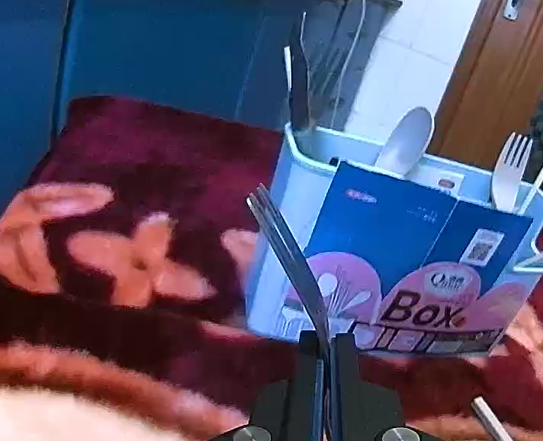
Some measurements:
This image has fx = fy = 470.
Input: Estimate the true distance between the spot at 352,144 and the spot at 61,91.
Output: approx. 45.7 centimeters
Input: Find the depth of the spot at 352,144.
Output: approx. 28.0 centimeters
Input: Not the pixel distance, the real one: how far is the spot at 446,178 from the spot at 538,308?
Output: approx. 18.8 centimeters
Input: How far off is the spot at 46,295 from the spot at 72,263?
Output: approx. 4.3 centimeters
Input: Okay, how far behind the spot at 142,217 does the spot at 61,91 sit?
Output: approx. 22.7 centimeters
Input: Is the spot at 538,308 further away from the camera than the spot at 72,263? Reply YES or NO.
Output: YES
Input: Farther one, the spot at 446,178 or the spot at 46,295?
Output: the spot at 446,178
